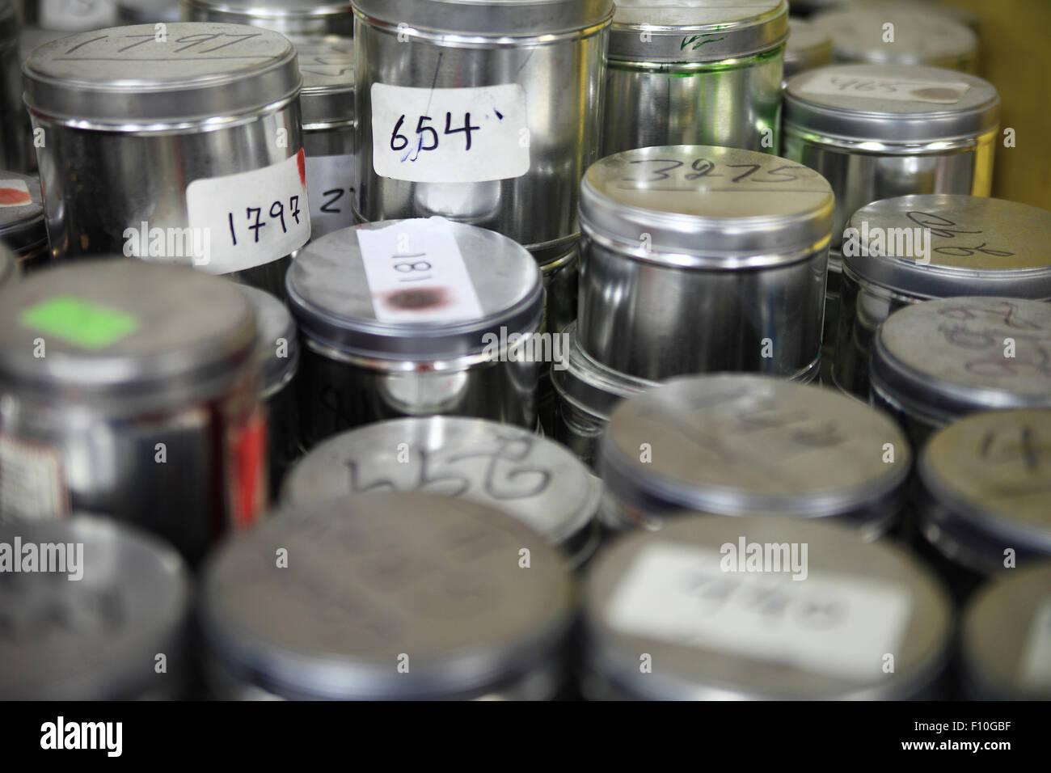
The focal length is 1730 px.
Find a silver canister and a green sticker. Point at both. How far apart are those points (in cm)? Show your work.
Silver canister: at (387, 605), depth ≈ 45.3 cm
Green sticker: at (79, 322), depth ≈ 48.3 cm
Gap across the image ≈ 11.6 cm
Depth gap = 48.3 − 45.3 = 3.0 cm
Straight-line distance = √(gap across the image² + depth gap²) = √(11.6² + 3.0²) = 12.0 cm
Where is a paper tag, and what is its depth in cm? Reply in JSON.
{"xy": [761, 612], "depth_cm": 45.8}
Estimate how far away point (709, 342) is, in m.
0.609
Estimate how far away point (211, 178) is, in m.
0.612
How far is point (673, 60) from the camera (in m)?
0.708
